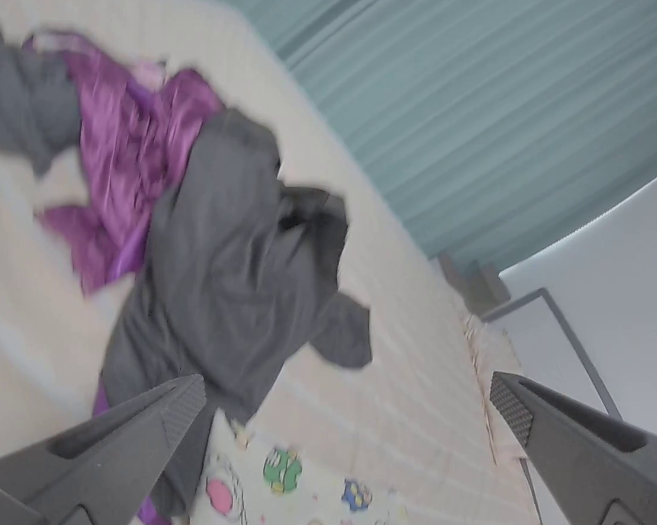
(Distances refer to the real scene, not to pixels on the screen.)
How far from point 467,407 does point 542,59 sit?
1573mm

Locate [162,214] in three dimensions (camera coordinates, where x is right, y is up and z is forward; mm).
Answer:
(-135, 36, 232)

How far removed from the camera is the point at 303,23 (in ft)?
3.82

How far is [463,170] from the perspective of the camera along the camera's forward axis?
4.923 ft

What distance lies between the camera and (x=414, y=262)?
120.6cm

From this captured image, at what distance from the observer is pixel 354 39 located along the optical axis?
118.8 cm

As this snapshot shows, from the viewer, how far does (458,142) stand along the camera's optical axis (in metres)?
1.42

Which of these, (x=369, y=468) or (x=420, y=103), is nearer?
(x=369, y=468)

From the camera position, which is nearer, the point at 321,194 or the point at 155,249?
the point at 155,249

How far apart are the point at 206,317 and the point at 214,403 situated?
8.2 cm

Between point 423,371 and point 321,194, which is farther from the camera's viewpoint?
point 423,371

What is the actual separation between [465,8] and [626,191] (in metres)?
1.51

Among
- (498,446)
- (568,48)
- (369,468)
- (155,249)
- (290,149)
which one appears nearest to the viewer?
(155,249)

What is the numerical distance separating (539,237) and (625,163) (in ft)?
2.40

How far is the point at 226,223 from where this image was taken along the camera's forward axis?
245 mm

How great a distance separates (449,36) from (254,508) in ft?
5.40

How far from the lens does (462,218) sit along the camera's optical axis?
5.491 feet

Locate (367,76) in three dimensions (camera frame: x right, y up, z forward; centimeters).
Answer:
(17.6, 87.7, 128.6)

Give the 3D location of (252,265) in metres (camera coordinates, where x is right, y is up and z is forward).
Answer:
(-0.067, -0.003, 0.267)

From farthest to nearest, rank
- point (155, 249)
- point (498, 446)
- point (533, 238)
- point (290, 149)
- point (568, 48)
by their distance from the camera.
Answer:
point (533, 238) → point (568, 48) → point (498, 446) → point (290, 149) → point (155, 249)

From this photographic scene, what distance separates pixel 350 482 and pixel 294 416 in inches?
4.12

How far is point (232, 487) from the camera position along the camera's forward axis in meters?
0.21

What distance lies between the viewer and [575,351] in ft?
3.91
